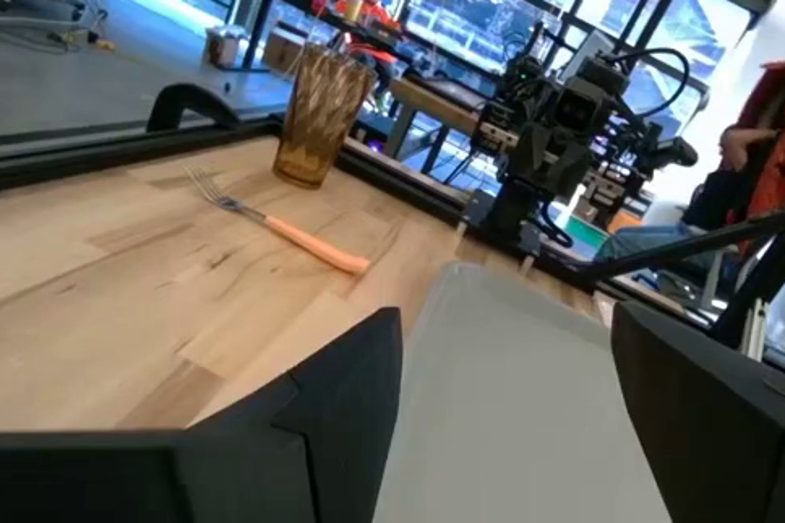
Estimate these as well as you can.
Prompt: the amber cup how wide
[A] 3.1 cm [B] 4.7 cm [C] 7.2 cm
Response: C

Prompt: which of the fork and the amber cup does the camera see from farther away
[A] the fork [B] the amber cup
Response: B

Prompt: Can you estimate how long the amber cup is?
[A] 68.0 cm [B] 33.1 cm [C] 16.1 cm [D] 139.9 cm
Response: C

